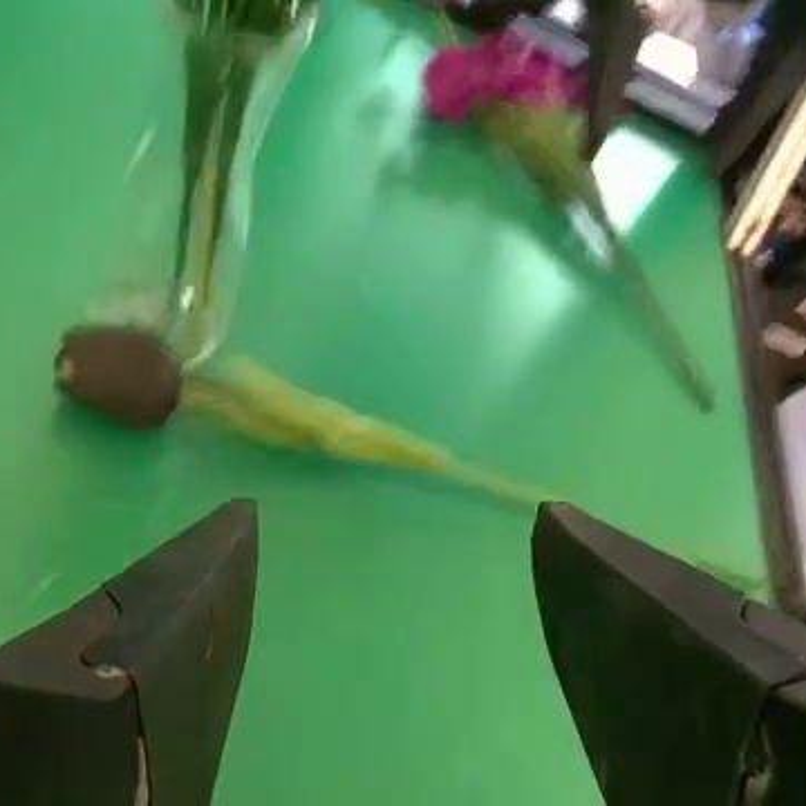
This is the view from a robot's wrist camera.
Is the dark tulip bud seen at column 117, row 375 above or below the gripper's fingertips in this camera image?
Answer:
above
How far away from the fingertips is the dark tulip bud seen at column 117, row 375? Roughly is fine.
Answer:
~17 centimetres
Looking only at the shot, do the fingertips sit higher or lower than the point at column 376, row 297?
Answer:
lower
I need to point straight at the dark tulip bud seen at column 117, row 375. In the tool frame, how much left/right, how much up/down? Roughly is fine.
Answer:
8 centimetres to the left, 2 centimetres down
